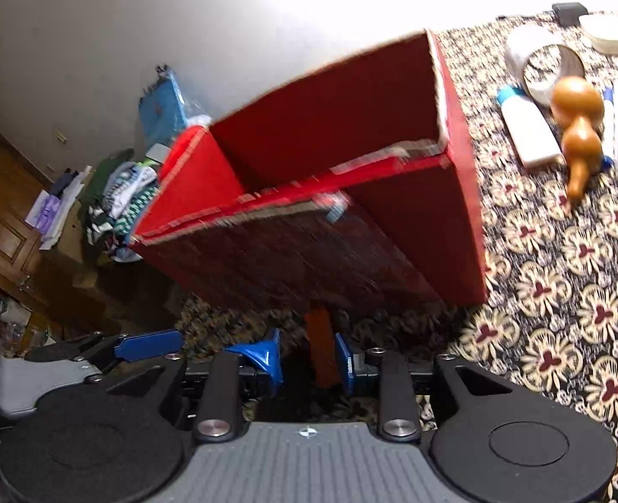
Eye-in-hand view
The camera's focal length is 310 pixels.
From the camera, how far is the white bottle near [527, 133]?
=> 0.218 meters
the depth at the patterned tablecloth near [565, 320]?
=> 0.145 meters
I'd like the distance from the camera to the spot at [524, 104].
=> 0.233 meters
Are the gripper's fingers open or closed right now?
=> Partly open, with a gap between the fingers.
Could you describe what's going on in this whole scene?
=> A gripper with blue-tipped fingers is in front of an open red box on a surface covered with a dark and cream floral-patterned cloth. To the right are a white bottle with a blue cap, a brown gourd-shaped object and a roll of tape. Piles of clothes and a wooden door can be seen in the background on the left.
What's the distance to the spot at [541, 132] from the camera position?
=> 0.208 meters
